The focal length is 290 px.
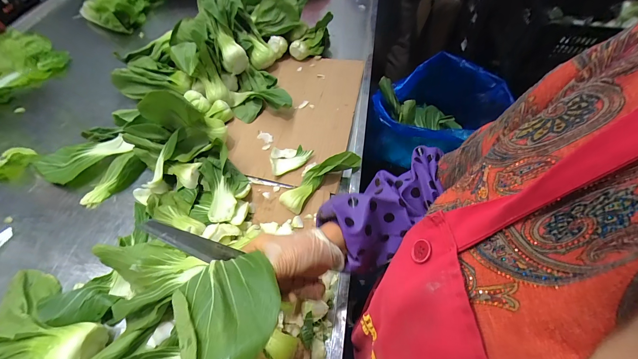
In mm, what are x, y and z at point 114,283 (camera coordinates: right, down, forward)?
(-330, 168, 462)

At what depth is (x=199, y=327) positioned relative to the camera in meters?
0.234

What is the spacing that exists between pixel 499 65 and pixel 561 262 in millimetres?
1421

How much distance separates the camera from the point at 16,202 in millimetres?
543

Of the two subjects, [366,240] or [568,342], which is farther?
[366,240]

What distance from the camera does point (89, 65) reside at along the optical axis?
1.083 metres

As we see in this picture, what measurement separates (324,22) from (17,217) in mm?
786

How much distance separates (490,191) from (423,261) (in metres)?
0.073

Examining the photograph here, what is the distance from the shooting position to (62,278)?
47.1cm

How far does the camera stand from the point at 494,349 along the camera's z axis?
0.572 feet

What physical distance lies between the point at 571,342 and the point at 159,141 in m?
0.638

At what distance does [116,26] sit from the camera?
0.807m

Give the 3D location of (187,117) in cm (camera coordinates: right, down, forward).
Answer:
(-24.0, -11.3, 52.0)

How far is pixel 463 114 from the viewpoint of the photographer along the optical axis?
0.833 meters

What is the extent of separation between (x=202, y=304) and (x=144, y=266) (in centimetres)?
23.1

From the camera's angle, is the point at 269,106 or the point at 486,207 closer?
the point at 486,207

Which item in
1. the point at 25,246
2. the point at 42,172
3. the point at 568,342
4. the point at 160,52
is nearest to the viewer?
the point at 568,342

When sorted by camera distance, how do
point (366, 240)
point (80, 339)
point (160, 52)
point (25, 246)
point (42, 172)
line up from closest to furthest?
point (366, 240), point (80, 339), point (25, 246), point (42, 172), point (160, 52)

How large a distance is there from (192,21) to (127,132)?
0.949 ft

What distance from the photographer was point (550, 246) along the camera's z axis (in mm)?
175

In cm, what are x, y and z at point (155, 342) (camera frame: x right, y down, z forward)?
(-23.7, 23.6, 41.2)

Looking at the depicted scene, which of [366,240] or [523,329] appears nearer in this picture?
[523,329]

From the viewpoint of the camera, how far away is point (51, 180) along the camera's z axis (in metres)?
0.549
